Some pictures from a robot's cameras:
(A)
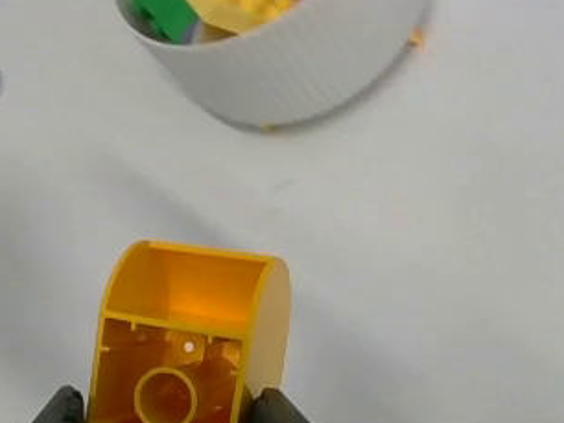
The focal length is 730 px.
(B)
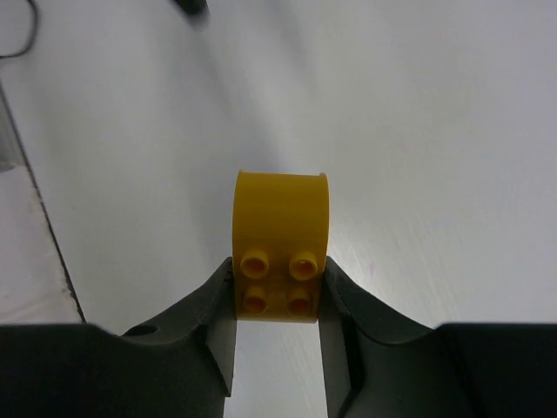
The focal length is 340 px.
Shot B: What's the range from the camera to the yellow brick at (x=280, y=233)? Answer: 11.5 centimeters
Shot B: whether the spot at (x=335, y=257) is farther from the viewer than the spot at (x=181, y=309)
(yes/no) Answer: yes
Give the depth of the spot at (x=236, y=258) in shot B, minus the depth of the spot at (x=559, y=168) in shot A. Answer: -22.5 centimeters
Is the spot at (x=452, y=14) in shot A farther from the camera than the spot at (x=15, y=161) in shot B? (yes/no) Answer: yes
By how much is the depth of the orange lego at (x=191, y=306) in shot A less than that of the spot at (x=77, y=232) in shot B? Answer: 16.3 centimeters
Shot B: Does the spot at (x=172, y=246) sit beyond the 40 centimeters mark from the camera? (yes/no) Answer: no
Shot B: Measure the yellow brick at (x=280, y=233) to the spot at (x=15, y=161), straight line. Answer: 33.2 centimeters
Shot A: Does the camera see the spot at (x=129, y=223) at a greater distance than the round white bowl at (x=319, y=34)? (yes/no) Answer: yes
